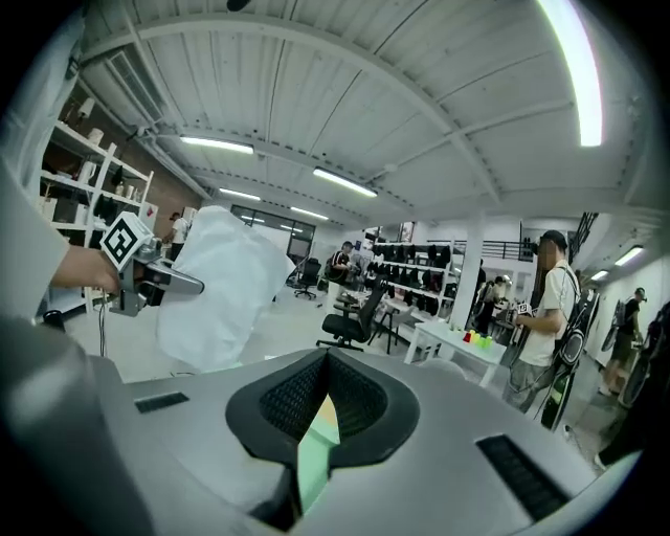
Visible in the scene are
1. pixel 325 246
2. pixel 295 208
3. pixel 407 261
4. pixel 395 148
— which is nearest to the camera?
pixel 395 148

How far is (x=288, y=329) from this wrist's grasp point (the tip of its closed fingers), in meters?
2.502

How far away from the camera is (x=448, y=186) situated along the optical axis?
2.215 metres

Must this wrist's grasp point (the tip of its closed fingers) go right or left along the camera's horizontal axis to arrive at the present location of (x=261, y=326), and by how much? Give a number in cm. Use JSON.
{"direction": "left", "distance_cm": 107.1}

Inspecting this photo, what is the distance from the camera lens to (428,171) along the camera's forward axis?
2.032m

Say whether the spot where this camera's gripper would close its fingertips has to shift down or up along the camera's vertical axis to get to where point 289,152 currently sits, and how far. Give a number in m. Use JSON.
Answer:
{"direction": "up", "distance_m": 2.050}

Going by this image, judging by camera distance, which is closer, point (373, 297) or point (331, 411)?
point (331, 411)

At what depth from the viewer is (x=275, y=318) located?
8.610ft

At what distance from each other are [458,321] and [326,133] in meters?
3.580

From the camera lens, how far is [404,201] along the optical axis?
3.327m

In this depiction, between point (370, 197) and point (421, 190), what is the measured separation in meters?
1.247

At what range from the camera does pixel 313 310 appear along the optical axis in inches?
137.51

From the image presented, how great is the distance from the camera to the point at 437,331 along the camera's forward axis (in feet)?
4.168

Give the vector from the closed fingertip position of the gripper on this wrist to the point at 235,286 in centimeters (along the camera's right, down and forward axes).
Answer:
(-18.3, -2.1, 17.5)

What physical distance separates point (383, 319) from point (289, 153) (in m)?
3.119

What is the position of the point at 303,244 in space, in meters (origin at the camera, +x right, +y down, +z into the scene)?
(-0.934, -0.814, 5.022)

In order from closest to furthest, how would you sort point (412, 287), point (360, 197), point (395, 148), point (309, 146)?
point (395, 148) < point (309, 146) < point (412, 287) < point (360, 197)

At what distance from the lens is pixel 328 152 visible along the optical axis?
225.6 centimetres

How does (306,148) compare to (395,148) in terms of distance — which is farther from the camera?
(306,148)

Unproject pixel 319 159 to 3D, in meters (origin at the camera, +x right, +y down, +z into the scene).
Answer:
(-0.217, -1.962, 2.491)

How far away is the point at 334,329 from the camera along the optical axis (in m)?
1.715

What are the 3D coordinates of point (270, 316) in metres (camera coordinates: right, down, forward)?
(-1.087, 0.833, 2.649)

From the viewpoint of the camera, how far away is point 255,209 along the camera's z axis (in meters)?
4.597

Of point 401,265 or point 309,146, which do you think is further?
point 401,265

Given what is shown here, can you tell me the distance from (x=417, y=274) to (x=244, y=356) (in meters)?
2.854

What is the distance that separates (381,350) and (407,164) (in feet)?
9.540

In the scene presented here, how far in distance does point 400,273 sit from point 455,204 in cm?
179.3
